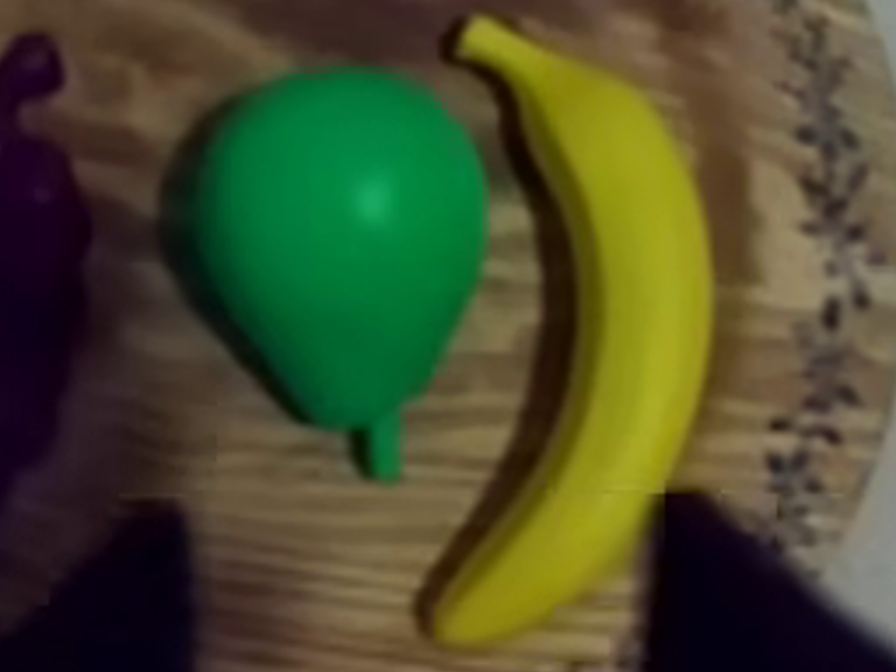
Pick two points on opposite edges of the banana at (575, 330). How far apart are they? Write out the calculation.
Actual span ≈ 13.6 cm
Edges: (564, 605), (587, 63)
Apparent span = √((587 − 564)² + (605 − 63)²) = 542 px
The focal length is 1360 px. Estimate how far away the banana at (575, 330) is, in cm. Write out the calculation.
Depth = focal length × actual span / apparent span = 1360 × 13.6 / 542 = 34.1 cm
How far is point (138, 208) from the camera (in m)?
0.342
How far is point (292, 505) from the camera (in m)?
0.344
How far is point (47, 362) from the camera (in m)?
0.298
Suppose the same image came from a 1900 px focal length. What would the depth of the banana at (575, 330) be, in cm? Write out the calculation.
Depth = focal length × actual span / apparent span = 1900 × 13.6 / 542 = 47.7 cm
